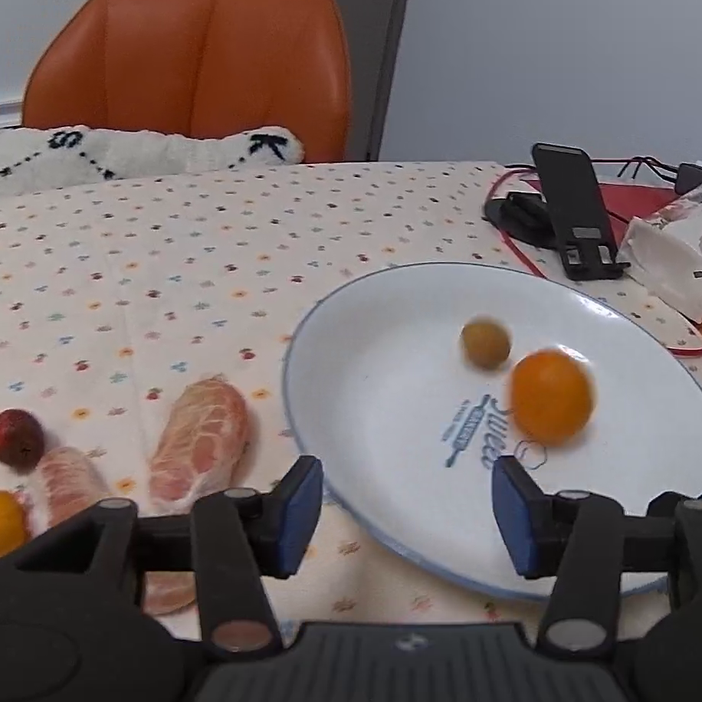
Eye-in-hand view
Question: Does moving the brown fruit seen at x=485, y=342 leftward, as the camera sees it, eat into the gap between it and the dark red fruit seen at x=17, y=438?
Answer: Yes

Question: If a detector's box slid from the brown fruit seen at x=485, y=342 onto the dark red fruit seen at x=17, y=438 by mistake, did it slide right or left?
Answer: Left

